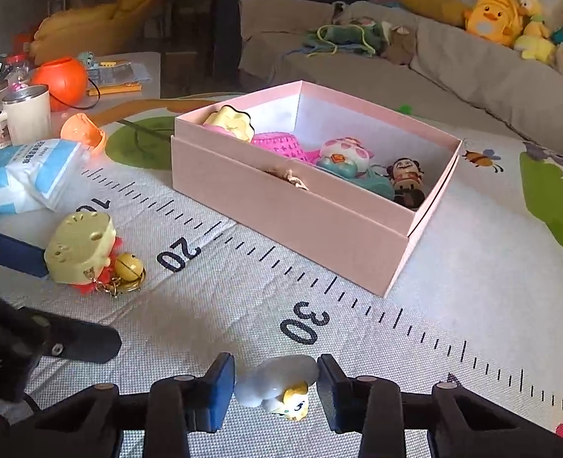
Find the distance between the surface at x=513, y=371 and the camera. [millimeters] Roughly 195 mm from the viewpoint.
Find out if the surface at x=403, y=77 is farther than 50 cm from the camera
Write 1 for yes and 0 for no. 1
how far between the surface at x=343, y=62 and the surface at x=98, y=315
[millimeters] roughly 1339 mm
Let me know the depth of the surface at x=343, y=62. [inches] The surface at x=343, y=62 sits about 50.7 in away.
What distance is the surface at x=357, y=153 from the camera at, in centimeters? The depth is 33.5 cm.
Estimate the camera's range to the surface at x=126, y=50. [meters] The surface at x=126, y=50 sits about 1.873 m away.
